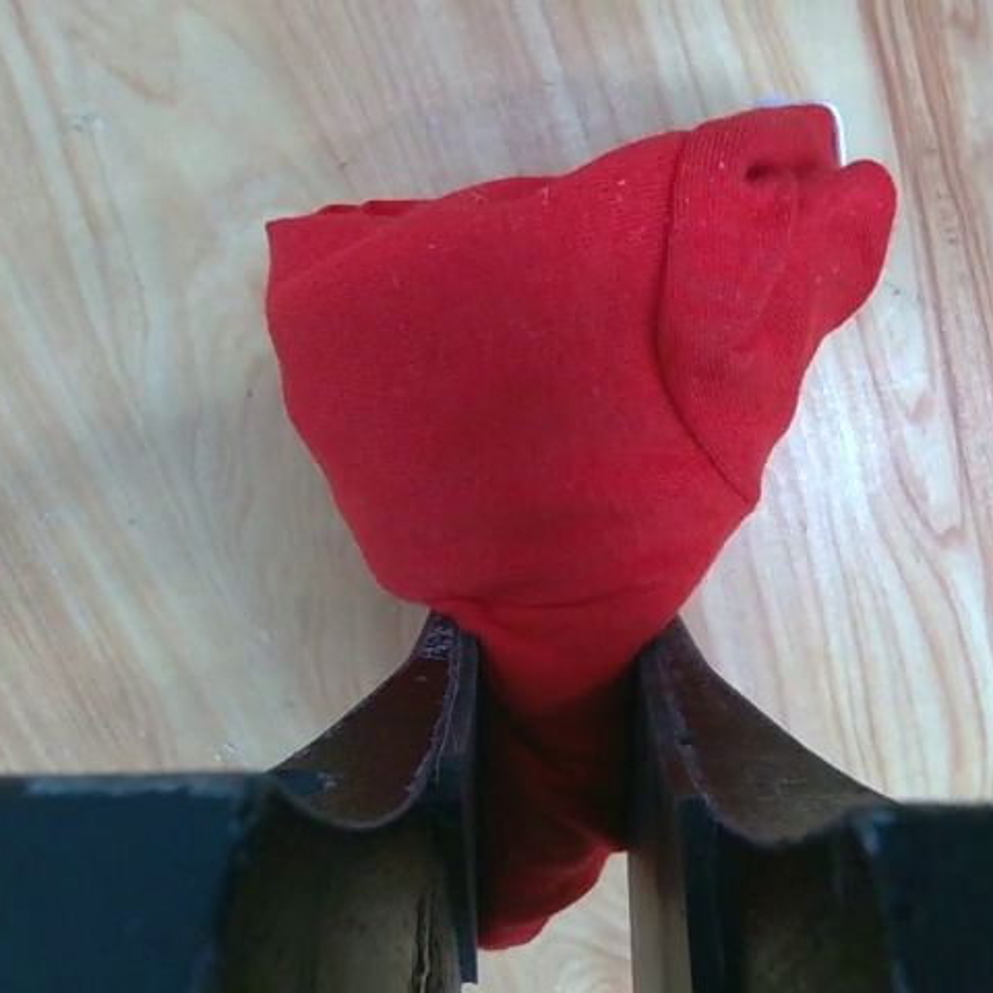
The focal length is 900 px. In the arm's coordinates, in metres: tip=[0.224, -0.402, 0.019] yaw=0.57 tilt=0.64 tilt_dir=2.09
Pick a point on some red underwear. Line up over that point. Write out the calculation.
Red underwear: at (551, 394)
Spot straight below the gripper: (566, 609)
Offset right in the image: about -0.003 m
Offset up in the image: about 0.041 m
Image right, in the arm's axes = (cos(yaw), sin(yaw)) = (cos(0.57), sin(0.57)) = (0.842, 0.540)
Image up, in the arm's axes = (-sin(yaw), cos(yaw)) = (-0.540, 0.842)
Move = offset right * image right + offset up * image up = -0.003 * (0.842, 0.540) + 0.041 * (-0.540, 0.842) = (-0.025, 0.033) m
Goal = tip + move = (0.224, -0.402) + (-0.025, 0.033) = (0.199, -0.369) m
Length of the move = sqrt((-0.025)^2 + 0.033^2) = 0.041 m
Lined up before moving (within 0.02 m)? 0.041 >= 0.02, so no
